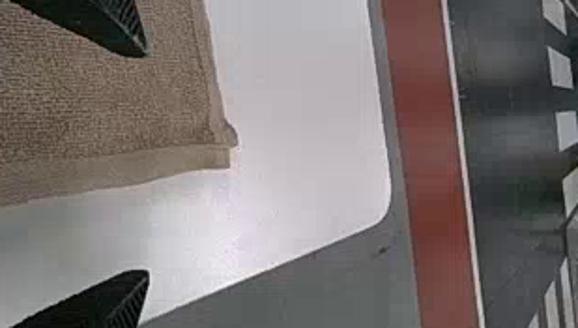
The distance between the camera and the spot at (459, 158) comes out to 2.69 metres.
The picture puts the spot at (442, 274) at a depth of 2.37 metres.
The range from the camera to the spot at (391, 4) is 2.15 metres.
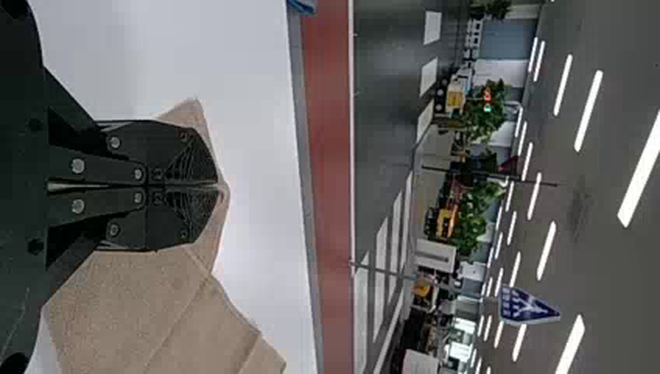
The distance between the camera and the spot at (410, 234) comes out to 7.52 metres.
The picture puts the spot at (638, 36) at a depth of 3.94 metres.
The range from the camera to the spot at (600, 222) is 4.16 metres.
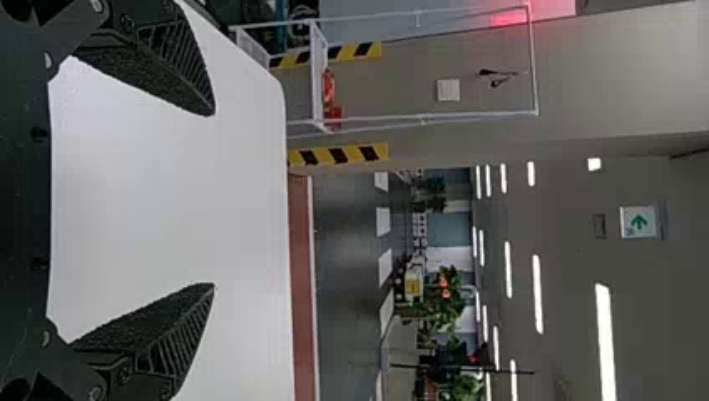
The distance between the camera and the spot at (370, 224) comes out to 6.23 metres.
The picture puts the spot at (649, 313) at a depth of 2.84 metres.
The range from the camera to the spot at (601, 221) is 3.60 metres.
